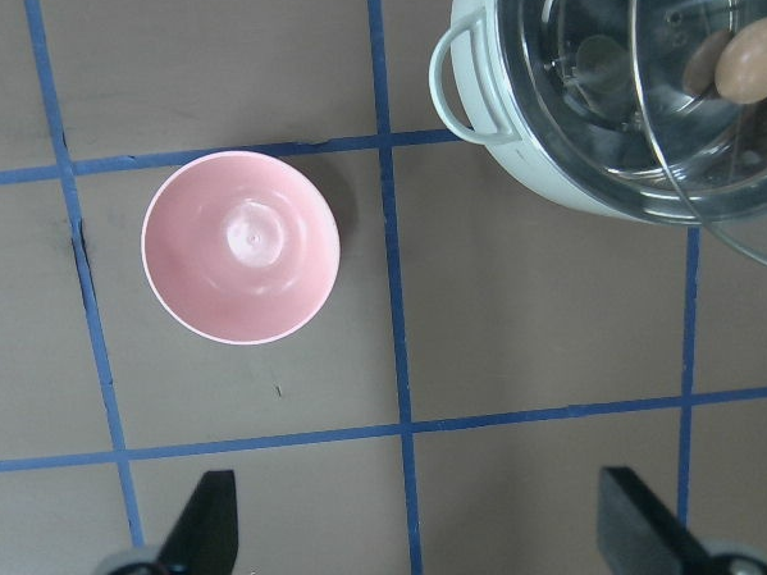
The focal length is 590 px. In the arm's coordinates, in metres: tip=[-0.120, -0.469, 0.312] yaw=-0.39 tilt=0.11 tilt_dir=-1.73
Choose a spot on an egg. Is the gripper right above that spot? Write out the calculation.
Egg: at (745, 62)
Going straight down, the gripper lands at: (372, 259)
Gap right in the picture ≈ 0.235 m
Gap up in the picture ≈ 0.138 m
Picture right, in the arm's axes = (cos(yaw), sin(yaw)) = (cos(-0.39), sin(-0.39)) = (0.925, -0.380)
Picture up, in the arm's axes = (-sin(yaw), cos(yaw)) = (0.380, 0.925)
Move = gap right · picture right + gap up · picture up = 0.235 · (0.925, -0.380) + 0.138 · (0.380, 0.925) = (0.270, 0.038) m
Goal = tip + move = (-0.120, -0.469) + (0.270, 0.038) = (0.150, -0.431) m
Distance to move = √(0.270² + 0.038²) = 0.273 m
Lined up (within 0.02 m)? 0.273 ≥ 0.02, so no
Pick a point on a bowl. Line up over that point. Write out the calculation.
Bowl: at (242, 247)
Going straight down, the gripper lands at: (372, 259)
Gap right in the picture ≈ -0.099 m
Gap up in the picture ≈ 0.012 m
Picture right, in the arm's axes = (cos(yaw), sin(yaw)) = (cos(-0.39), sin(-0.39)) = (0.925, -0.380)
Picture up, in the arm's axes = (-sin(yaw), cos(yaw)) = (0.380, 0.925)
Move = gap right · picture right + gap up · picture up = -0.099 · (0.925, -0.380) + 0.012 · (0.380, 0.925) = (-0.087, 0.049) m
Goal = tip + move = (-0.120, -0.469) + (-0.087, 0.049) = (-0.207, -0.420) m
Distance to move = √((-0.087)² + 0.049²) = 0.100 m
Lined up before moving (within 0.02 m)? 0.100 ≥ 0.02, so no
